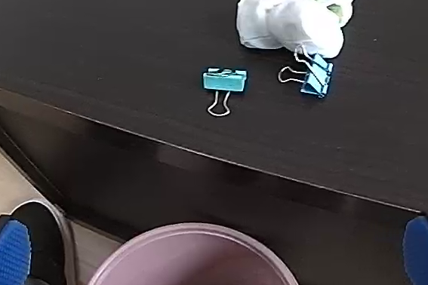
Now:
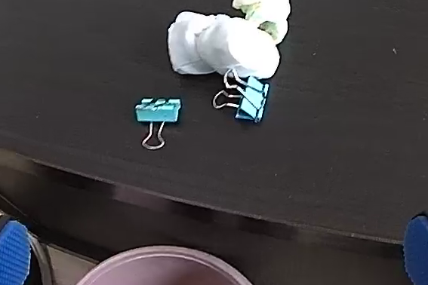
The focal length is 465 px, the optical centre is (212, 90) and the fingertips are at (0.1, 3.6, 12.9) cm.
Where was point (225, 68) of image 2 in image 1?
[294, 44]
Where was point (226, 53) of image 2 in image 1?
[299, 27]
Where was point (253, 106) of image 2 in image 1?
[319, 82]
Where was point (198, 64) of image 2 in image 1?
[266, 38]
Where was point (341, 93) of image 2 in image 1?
[400, 79]
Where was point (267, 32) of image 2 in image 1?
[335, 13]
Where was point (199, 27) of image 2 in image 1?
[270, 4]
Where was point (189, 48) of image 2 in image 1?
[260, 22]
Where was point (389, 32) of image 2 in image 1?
out of view
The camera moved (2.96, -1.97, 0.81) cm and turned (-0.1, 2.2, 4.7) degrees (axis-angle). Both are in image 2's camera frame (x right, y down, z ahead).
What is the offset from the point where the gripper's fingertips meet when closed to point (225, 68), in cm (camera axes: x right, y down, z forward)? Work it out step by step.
Same point in image 1: (294, 44)
Lens distortion: small
Corrected for the turn = (294, 44) rotated by (0.1, -2.2, -4.7) degrees = (272, 38)
Parallax in x = 272 − 225 = 47 px
Pixels from centre = 272 − 212 = 60 px
Depth = (focal length × move right − pixels from centre × move ahead) / parallax = (465 × 2.96 − 60 × 0.81) / 47 = (1376.4 − 48.6) / 47 = 1327.8 / 47 = 28.3 cm
Right of the camera = (x − centre x) × depth / focal length = (225 − 212) × 28.3 / 465 = 0.8 cm
Down from the camera = (y − centre y) × depth / focal length = (68 − 90) × 28.3 / 465 = -1.3 cm
Offset = (right, down, depth) − fingertips = (0.8, -1.3, 28.3) − (0.1, 3.6, 12.9) = (0.7, -4.9, 15.4) cm
Is that point where the fingertips would close? no
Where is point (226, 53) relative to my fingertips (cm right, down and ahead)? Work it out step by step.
Same point in image 1: (299, 27)
Lens distortion: small
Corrected for the turn = (299, 27) rotated by (0.1, -2.2, -4.7) degrees = (275, 20)
Parallax in x = 275 − 226 = 49 px
Pixels from centre = 275 − 212 = 63 px
Depth = (focal length × move right − pixels from centre × move ahead) / parallax = (465 × 2.96 − 63 × 0.81) / 49 = (1376.4 − 51.03) / 49 = 1325.37 / 49 = 27.0 cm
Right of the camera = (x − centre x) × depth / focal length = (226 − 212) × 27.0 / 465 = 0.8 cm
Down from the camera = (y − centre y) × depth / focal length = (53 − 90) × 27.0 / 465 = -2.1 cm
Offset = (right, down, depth) − fingertips = (0.8, -2.1, 27.0) − (0.1, 3.6, 12.9) = (0.7, -5.7, 14.1) cm
Is that point where the fingertips would close? no
